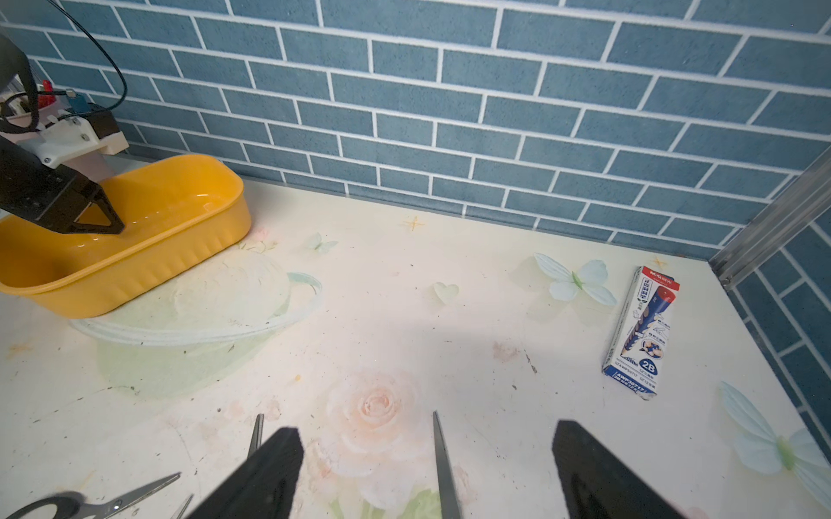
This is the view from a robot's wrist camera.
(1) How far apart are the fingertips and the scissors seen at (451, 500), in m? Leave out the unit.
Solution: 0.206
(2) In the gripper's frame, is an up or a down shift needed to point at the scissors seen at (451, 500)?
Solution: down
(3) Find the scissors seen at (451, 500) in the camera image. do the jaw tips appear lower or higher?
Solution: higher
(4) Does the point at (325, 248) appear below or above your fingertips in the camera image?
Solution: above
